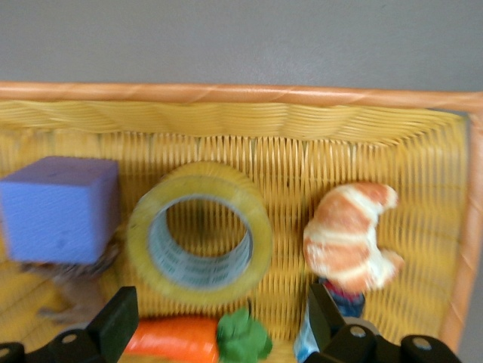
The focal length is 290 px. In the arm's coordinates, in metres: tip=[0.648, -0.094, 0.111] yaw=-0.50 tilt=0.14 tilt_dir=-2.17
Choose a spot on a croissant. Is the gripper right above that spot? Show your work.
Croissant: at (341, 251)
Going straight down, the gripper lands at: (231, 217)
Error right in the picture ~ 0.087 m
Error up in the picture ~ -0.012 m
Picture right, in the arm's axes = (cos(yaw), sin(yaw)) = (cos(-0.50), sin(-0.50)) = (0.878, -0.479)
Picture up, in the arm's axes = (-sin(yaw), cos(yaw)) = (0.479, 0.878)
Move = error right * picture right + error up * picture up = 0.087 * (0.878, -0.479) + (-0.012) * (0.479, 0.878) = (0.071, -0.052) m
Target = tip + move = (0.648, -0.094) + (0.071, -0.052) = (0.719, -0.146) m
Distance to move = sqrt(0.071**2 + (-0.052)**2) = 0.088 m
Lined up (within 0.02 m)? 0.088 >= 0.02, so no
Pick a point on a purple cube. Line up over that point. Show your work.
Purple cube: at (61, 213)
Going straight down, the gripper lands at: (231, 217)
Error right in the picture ~ -0.115 m
Error up in the picture ~ 0.028 m
Picture right, in the arm's axes = (cos(yaw), sin(yaw)) = (cos(-0.50), sin(-0.50)) = (0.878, -0.479)
Picture up, in the arm's axes = (-sin(yaw), cos(yaw)) = (0.479, 0.878)
Move = error right * picture right + error up * picture up = -0.115 * (0.878, -0.479) + 0.028 * (0.479, 0.878) = (-0.088, 0.080) m
Target = tip + move = (0.648, -0.094) + (-0.088, 0.080) = (0.560, -0.014) m
Distance to move = sqrt((-0.088)**2 + 0.080**2) = 0.119 m
Lined up before the move (within 0.02 m)? 0.119 >= 0.02, so no
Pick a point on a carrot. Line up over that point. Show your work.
Carrot: at (179, 338)
Going straight down, the gripper lands at: (231, 217)
Error right in the picture ~ -0.050 m
Error up in the picture ~ -0.113 m
Picture right, in the arm's axes = (cos(yaw), sin(yaw)) = (cos(-0.50), sin(-0.50)) = (0.878, -0.479)
Picture up, in the arm's axes = (-sin(yaw), cos(yaw)) = (0.479, 0.878)
Move = error right * picture right + error up * picture up = -0.050 * (0.878, -0.479) + (-0.113) * (0.479, 0.878) = (-0.098, -0.075) m
Target = tip + move = (0.648, -0.094) + (-0.098, -0.075) = (0.550, -0.169) m
Distance to move = sqrt((-0.098)**2 + (-0.075)**2) = 0.123 m
Lined up before the move (within 0.02 m)? 0.123 >= 0.02, so no
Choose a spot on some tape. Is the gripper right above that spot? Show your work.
Tape: at (186, 277)
Going straight down, the gripper lands at: (231, 217)
Error right in the picture ~ -0.037 m
Error up in the picture ~ -0.040 m
Picture right, in the arm's axes = (cos(yaw), sin(yaw)) = (cos(-0.50), sin(-0.50)) = (0.878, -0.479)
Picture up, in the arm's axes = (-sin(yaw), cos(yaw)) = (0.479, 0.878)
Move = error right * picture right + error up * picture up = -0.037 * (0.878, -0.479) + (-0.040) * (0.479, 0.878) = (-0.052, -0.017) m
Target = tip + move = (0.648, -0.094) + (-0.052, -0.017) = (0.596, -0.111) m
Distance to move = sqrt((-0.052)**2 + (-0.017)**2) = 0.055 m
Lined up (within 0.02 m)? 0.055 >= 0.02, so no
